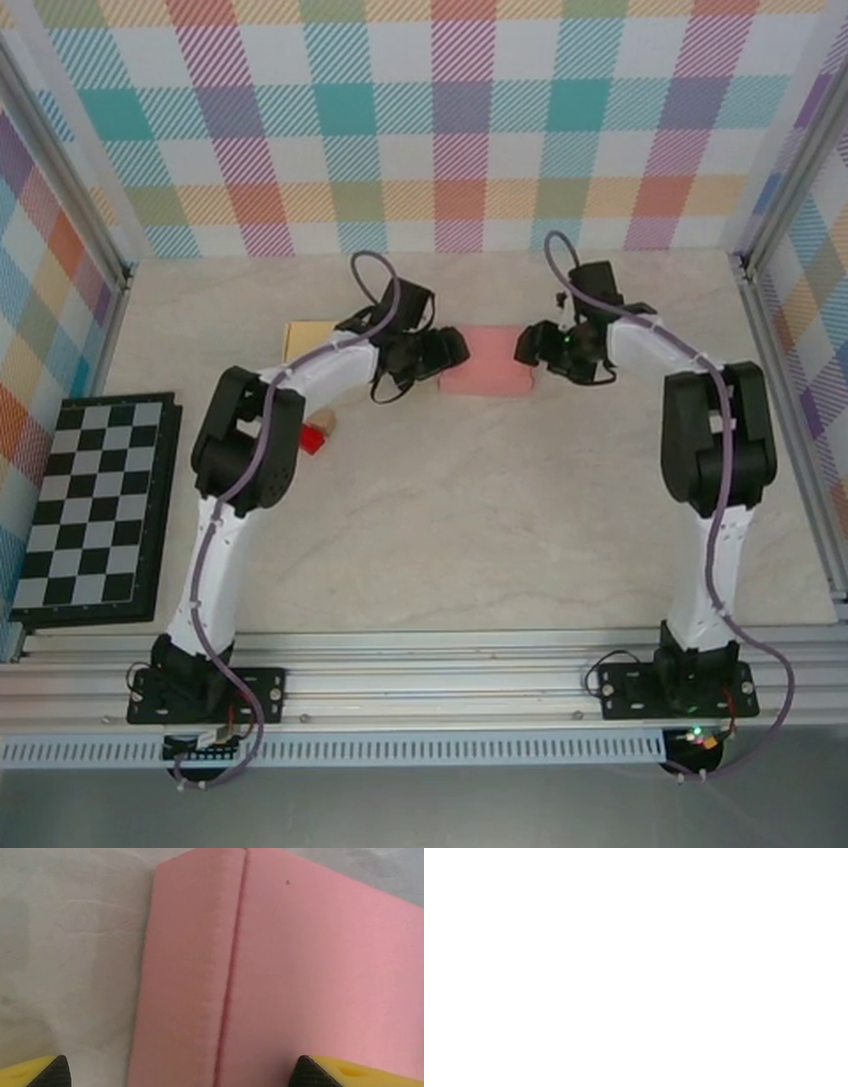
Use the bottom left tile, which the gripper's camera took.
Input: Along the direction of approach, how far does the box at (319, 998) lie ahead of the tips, in cm?
Output: 1.3 cm
Input: Give the lateral move that would center the gripper on the box at (319, 998). Answer in cm.
Output: 4.1 cm right
Input: tell me up or down in the wrist image to point at the box at (319, 998)
Output: up
